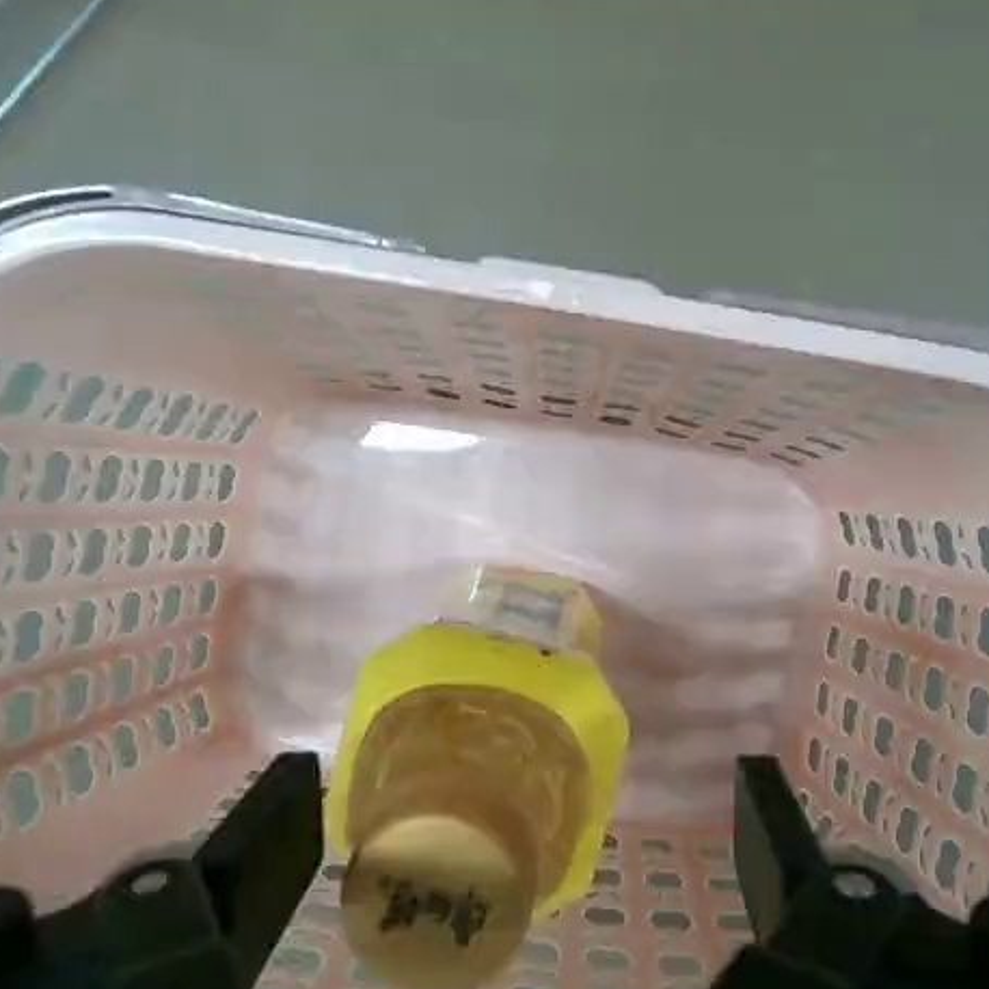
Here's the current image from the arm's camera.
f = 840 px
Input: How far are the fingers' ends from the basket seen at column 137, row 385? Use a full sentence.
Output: The gap from the gripper tips to the basket seen at column 137, row 385 is around 16.9 centimetres.
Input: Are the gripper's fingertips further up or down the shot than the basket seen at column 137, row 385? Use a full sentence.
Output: In the shot, the gripper's fingertips appear further down.
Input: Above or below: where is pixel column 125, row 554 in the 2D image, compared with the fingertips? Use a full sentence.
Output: Pixel column 125, row 554 appears above the fingertips in the 2D image.
